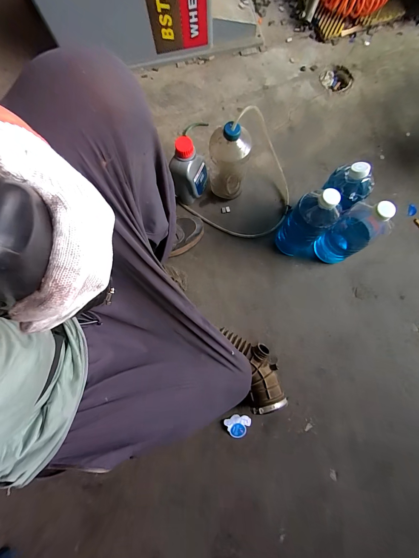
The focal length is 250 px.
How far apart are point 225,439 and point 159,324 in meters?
0.433

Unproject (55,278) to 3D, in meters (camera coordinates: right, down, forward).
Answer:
(-0.097, 0.000, 0.155)

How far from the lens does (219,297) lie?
746 mm

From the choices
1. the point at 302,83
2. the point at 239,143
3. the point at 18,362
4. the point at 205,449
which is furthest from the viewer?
the point at 302,83

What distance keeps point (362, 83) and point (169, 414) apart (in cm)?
119.6

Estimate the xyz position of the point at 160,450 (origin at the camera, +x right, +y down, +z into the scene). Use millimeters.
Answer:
(-130, 457, 654)

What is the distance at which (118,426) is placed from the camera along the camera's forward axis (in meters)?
0.384

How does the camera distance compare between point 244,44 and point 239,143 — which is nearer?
point 239,143

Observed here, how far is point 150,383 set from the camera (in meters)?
0.416

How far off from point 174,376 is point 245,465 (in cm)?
42.2

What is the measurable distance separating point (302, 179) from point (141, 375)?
31.32 inches

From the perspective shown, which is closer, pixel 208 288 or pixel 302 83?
pixel 208 288

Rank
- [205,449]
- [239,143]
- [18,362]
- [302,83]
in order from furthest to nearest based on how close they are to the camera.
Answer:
[302,83] > [205,449] > [239,143] > [18,362]

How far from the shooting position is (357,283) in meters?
0.752

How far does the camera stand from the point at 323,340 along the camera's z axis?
710 millimetres

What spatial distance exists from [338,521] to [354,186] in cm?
82.5

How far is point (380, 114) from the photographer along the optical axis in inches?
33.18

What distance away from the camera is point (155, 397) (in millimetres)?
409

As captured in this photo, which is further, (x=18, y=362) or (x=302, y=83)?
(x=302, y=83)

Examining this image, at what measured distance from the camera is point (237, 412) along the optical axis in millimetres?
669

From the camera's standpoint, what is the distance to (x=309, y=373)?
2.282 ft

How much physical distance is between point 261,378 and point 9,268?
592mm

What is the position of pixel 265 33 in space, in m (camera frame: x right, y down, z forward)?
(0.216, -0.943, 0.941)
